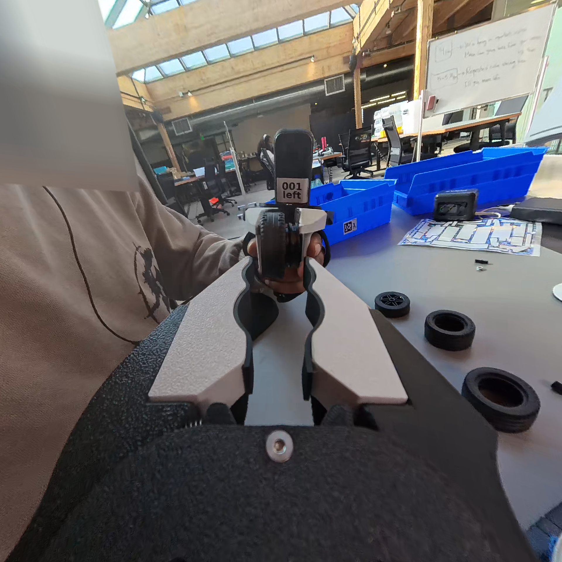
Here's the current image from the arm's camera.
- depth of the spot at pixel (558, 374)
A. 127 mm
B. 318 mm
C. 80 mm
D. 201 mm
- D
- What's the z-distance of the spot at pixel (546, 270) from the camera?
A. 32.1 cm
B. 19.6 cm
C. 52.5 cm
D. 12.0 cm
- A
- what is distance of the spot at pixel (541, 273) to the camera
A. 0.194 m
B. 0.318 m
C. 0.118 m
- B
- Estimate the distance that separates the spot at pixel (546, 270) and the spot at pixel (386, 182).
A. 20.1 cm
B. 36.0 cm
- B
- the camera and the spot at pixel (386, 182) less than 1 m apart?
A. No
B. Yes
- B
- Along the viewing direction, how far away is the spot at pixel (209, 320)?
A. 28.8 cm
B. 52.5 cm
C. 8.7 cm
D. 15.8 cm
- C
